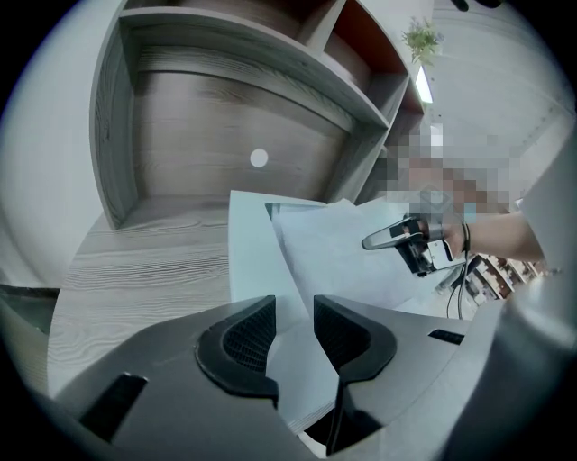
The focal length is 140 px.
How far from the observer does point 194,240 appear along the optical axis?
0.193 metres

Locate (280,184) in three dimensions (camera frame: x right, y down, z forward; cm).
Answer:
(-3.2, -14.5, 41.3)

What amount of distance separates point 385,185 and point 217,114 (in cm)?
67.9

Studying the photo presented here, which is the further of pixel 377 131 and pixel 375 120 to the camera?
pixel 377 131

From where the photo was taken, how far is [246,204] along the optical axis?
0.195 metres

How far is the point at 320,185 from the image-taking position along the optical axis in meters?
0.500

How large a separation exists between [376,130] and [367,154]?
0.085 metres

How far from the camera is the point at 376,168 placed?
1.854 feet

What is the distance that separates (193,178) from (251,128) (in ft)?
0.606

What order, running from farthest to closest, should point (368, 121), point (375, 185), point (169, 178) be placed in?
point (375, 185) → point (368, 121) → point (169, 178)

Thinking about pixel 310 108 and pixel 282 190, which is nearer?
pixel 310 108

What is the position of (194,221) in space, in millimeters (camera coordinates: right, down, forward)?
(-184, -17, 227)

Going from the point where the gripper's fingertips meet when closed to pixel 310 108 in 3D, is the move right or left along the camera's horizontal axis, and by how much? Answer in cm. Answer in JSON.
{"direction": "right", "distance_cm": 4.4}

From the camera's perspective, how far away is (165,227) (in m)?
0.190

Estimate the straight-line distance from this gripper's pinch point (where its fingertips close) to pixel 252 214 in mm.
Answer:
117

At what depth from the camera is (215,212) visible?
0.893 ft

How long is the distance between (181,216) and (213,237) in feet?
0.295

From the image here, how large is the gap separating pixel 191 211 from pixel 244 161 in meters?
0.177

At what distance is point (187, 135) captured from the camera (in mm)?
212

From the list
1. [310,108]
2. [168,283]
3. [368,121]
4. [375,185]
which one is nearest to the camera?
[168,283]

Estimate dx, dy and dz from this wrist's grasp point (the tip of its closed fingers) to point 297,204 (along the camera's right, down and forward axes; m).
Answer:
(0.006, -0.111, 0.195)

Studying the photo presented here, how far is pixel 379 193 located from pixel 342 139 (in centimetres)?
33.0

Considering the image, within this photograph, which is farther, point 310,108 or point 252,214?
point 310,108

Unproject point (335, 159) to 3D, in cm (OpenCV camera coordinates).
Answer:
(16.3, -25.8, 45.3)

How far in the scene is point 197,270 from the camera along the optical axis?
158 millimetres

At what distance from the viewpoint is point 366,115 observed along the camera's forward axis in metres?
0.291
